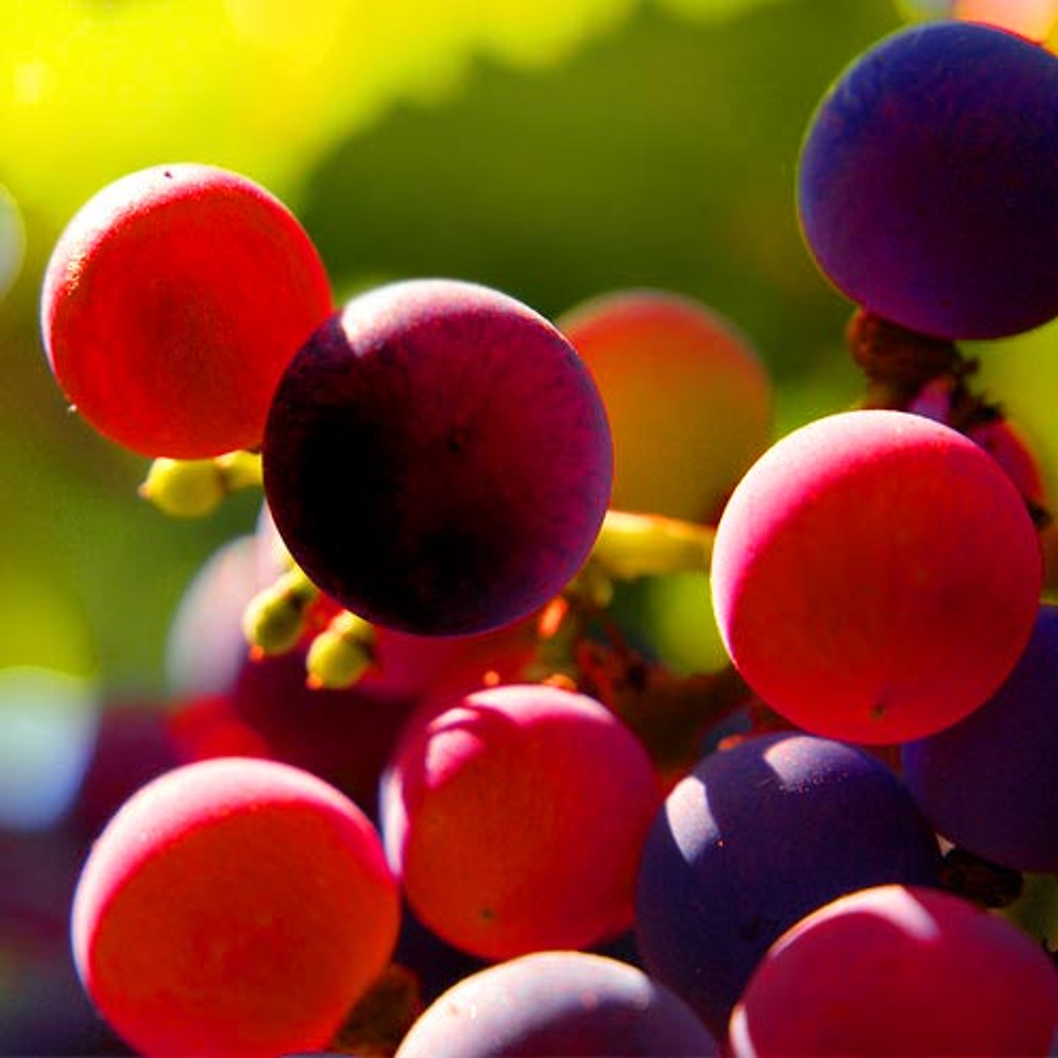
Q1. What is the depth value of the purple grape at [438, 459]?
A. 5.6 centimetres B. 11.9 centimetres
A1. B. 11.9 centimetres

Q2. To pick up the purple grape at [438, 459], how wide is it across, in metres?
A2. 0.015 metres

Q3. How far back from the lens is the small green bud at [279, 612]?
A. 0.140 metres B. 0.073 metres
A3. A. 0.140 metres

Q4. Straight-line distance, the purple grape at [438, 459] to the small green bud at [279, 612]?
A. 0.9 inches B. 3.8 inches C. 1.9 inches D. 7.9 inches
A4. A. 0.9 inches

